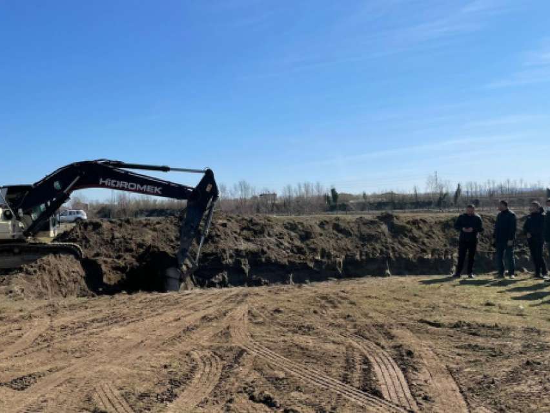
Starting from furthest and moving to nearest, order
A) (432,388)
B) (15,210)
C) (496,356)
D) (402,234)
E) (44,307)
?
(402,234) > (15,210) > (44,307) > (496,356) > (432,388)

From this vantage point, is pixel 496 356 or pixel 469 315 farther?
pixel 469 315

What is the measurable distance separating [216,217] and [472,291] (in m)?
8.75

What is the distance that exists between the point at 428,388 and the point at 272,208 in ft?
145

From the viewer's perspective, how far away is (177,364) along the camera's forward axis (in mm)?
6159

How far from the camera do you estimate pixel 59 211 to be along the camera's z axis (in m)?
14.3

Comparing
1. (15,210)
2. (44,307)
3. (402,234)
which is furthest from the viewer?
(402,234)

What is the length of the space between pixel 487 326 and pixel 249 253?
30.0 feet

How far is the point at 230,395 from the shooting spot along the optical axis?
17.0ft

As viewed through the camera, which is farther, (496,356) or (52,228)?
(52,228)

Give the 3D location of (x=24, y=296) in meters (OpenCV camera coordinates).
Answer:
(-5.39, 1.94, 11.02)

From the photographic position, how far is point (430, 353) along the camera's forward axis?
6.63m

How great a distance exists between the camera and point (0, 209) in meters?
12.3

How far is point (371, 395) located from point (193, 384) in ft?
5.97

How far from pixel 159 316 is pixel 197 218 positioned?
4.68 metres

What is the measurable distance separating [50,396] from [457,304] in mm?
7530

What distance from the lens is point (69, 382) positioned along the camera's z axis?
5552 millimetres

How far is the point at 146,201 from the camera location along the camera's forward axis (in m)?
54.7

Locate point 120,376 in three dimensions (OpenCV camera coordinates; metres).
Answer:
(-1.71, 1.88, 5.72)

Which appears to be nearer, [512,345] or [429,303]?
[512,345]

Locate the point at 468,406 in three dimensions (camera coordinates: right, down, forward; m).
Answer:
(1.78, 1.83, 4.92)

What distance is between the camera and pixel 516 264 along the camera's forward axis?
18184mm

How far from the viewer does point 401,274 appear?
17.5 metres
